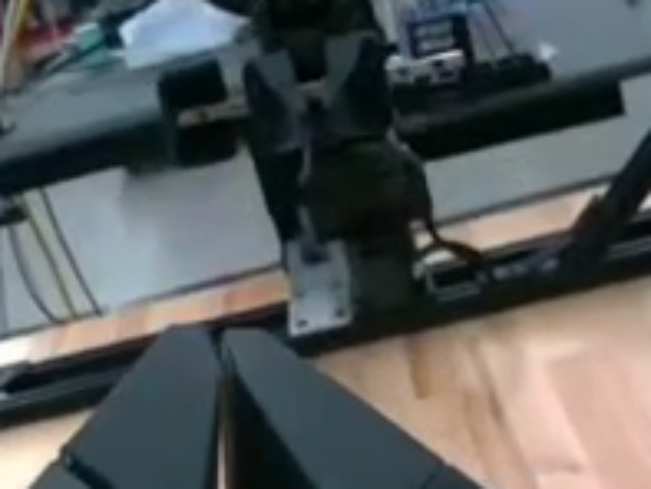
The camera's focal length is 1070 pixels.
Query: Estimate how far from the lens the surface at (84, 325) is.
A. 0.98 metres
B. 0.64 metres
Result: A
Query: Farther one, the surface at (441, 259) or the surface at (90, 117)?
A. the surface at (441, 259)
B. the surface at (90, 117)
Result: B
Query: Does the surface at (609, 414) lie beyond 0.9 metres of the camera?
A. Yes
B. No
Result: B
